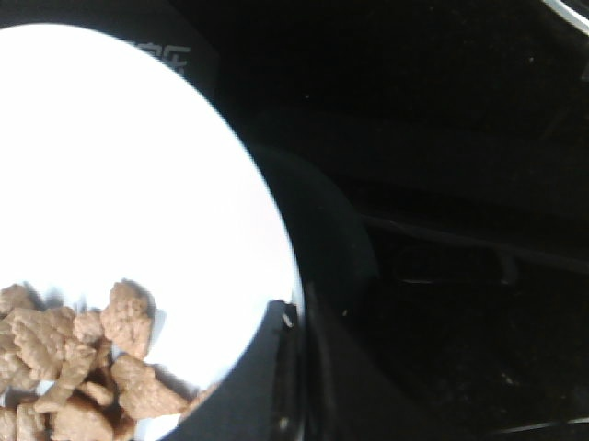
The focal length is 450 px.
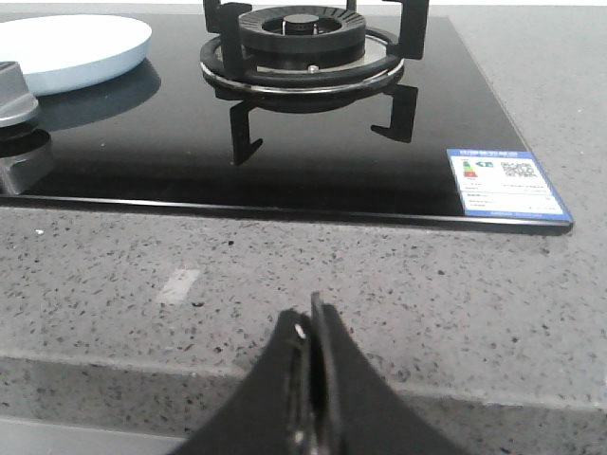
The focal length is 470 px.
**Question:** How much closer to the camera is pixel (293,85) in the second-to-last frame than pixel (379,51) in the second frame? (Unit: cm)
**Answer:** 21.8 cm

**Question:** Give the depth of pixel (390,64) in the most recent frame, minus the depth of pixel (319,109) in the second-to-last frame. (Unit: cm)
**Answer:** 19.0 cm

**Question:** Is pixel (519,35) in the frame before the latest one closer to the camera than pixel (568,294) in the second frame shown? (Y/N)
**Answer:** Y

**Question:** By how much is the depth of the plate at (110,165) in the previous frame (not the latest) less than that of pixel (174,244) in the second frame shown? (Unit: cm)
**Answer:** 6.9 cm

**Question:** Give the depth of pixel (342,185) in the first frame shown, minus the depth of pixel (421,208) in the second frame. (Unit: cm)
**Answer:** -4.9 cm

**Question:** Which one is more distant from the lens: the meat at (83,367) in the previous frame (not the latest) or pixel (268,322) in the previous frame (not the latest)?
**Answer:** The meat at (83,367) in the previous frame (not the latest)

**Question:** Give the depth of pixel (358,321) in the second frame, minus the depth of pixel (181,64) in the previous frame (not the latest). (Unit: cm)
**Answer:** -3.2 cm

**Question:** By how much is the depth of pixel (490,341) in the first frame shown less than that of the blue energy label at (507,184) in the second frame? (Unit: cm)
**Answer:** 8.8 cm

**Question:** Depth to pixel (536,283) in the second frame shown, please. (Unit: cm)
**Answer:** 18.7 cm

